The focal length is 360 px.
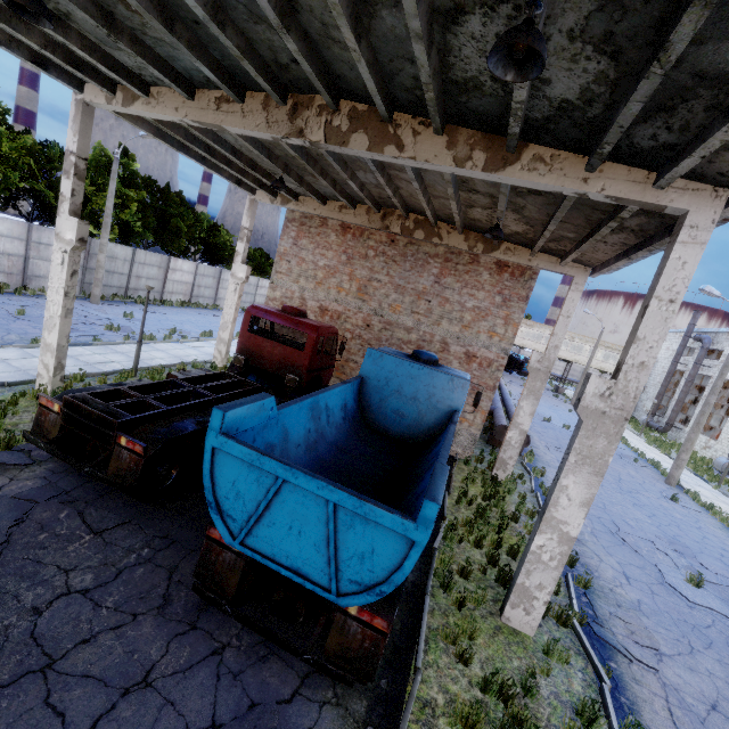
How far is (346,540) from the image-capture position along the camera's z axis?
4043 mm

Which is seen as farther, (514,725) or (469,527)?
(469,527)

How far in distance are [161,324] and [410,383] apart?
739 inches

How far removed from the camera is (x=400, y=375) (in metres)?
9.55

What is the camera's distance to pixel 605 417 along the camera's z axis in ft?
19.7

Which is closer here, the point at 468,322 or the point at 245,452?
the point at 245,452

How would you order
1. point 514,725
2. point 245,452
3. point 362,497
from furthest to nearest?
point 514,725 > point 245,452 > point 362,497

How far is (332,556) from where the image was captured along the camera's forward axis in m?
4.07

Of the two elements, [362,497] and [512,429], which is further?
[512,429]

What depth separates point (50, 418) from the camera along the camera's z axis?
715 centimetres

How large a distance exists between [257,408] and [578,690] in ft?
22.3

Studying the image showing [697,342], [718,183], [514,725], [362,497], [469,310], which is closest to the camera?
[362,497]

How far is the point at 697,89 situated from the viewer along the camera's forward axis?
3910 millimetres

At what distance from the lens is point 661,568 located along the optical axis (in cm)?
1038

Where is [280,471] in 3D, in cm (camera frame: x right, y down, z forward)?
(-96, 122, 418)

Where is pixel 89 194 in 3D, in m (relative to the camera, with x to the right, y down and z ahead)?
(-18.40, -11.39, 24.38)

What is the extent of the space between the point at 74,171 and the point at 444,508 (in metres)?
12.9

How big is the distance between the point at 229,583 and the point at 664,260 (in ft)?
26.4

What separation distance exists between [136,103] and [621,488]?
22198mm

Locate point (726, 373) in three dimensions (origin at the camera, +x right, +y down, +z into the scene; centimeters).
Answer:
(1820, 43, 1834)

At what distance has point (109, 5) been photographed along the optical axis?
5.79 metres

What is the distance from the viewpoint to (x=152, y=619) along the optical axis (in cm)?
505

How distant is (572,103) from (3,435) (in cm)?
1153
